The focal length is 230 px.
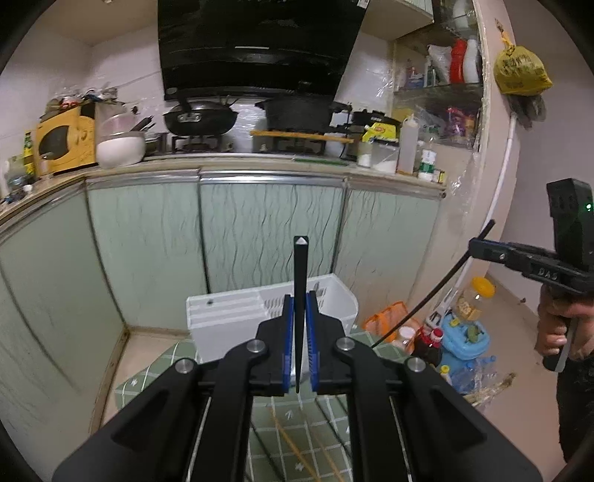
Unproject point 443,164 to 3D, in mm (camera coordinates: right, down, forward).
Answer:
(589, -334, 740)

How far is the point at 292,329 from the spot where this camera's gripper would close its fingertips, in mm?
40

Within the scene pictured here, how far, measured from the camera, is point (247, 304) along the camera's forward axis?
0.298m

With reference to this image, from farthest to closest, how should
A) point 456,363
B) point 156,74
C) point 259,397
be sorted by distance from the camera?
point 156,74 > point 456,363 > point 259,397

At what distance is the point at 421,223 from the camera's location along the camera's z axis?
2.648 feet

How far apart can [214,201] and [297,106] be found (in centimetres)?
48.2

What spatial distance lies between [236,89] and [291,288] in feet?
3.483

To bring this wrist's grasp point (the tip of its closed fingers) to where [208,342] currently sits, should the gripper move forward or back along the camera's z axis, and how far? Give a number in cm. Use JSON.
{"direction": "forward", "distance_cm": 13.4}

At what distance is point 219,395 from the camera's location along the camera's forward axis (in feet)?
0.176

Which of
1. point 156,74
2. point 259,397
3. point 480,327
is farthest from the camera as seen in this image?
point 156,74

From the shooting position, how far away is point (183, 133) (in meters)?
0.726

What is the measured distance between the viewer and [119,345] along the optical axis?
0.720 meters

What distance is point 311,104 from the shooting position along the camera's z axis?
75.6 cm

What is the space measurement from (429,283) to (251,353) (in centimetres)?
99.6

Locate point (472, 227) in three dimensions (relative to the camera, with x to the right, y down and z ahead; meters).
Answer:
(0.647, -0.071, 0.663)

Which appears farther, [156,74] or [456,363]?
[156,74]

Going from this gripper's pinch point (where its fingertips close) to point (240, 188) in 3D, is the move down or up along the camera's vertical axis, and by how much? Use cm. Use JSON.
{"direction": "up", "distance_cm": 20.7}

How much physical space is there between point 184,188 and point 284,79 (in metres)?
0.750

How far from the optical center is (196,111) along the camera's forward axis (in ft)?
2.106

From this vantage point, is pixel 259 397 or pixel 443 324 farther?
pixel 443 324

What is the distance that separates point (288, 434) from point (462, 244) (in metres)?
0.818

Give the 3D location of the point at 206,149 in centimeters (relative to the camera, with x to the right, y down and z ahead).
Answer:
(-38.0, -40.7, 83.7)

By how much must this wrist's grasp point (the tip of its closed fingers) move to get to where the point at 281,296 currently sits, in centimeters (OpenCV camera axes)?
(-2.5, 4.3, 22.3)

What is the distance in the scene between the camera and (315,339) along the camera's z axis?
0.083 metres

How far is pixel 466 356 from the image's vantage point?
647mm

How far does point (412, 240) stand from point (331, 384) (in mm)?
894

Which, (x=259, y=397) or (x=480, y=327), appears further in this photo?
(x=480, y=327)
